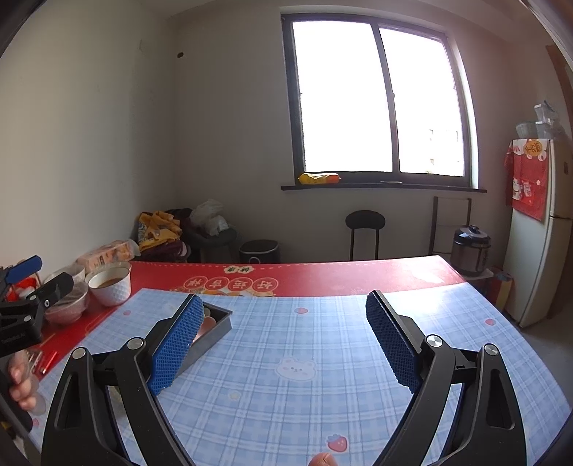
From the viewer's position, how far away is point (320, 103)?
1.347 m

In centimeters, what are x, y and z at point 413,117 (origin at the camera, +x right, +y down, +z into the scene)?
(92.4, -83.7, 129.4)

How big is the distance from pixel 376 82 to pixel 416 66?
43.7cm

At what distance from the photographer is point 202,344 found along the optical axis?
0.345 metres

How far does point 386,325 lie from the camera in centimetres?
8.3

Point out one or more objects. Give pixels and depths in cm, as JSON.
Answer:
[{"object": "tray", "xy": [219, 325], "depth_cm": 38.4}]

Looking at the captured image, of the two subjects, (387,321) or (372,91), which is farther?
(372,91)

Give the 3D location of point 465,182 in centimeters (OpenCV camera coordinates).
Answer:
(140.8, -40.2, 132.1)

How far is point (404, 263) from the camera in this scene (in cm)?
65.9

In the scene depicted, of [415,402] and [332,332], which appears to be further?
[332,332]

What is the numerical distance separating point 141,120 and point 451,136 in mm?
2171

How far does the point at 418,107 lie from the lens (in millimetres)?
1264

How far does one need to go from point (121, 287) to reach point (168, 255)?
469 millimetres

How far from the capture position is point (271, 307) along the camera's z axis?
0.501 m

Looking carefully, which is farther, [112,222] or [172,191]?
[172,191]

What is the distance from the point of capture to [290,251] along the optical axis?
147.4 cm

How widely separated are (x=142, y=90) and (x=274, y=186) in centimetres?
108.3

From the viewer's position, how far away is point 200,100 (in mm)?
1283
